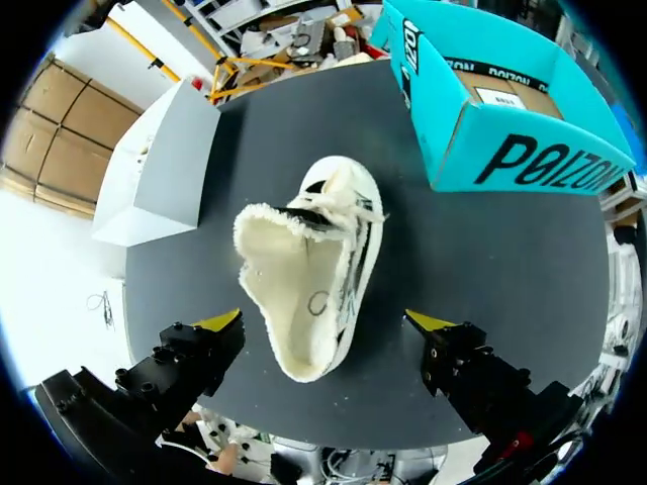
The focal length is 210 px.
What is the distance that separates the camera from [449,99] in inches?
4.58

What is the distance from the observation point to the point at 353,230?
0.181m

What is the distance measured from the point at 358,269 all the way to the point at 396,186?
0.400ft

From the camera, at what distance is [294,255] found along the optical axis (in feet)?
0.594

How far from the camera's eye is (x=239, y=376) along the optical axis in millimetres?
264

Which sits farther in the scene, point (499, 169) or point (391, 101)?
point (391, 101)

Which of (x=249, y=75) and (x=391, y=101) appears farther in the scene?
(x=249, y=75)

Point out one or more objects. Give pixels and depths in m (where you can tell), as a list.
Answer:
- grey box [167, 163]: 0.267 m
- shoebox [526, 152]

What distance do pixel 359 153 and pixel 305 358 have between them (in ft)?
0.861

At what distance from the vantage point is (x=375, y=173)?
10.43 inches

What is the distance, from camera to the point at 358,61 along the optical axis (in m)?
0.955

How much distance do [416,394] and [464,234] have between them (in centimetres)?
20.6

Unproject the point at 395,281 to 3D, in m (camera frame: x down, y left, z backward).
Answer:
(0.047, -0.080, -0.233)

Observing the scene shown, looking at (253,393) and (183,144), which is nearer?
(253,393)

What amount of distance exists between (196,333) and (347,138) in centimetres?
29.8

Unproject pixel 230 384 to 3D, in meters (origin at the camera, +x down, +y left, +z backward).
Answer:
(0.236, 0.154, -0.266)

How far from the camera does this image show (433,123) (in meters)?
0.175

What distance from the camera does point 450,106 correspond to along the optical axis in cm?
11.9
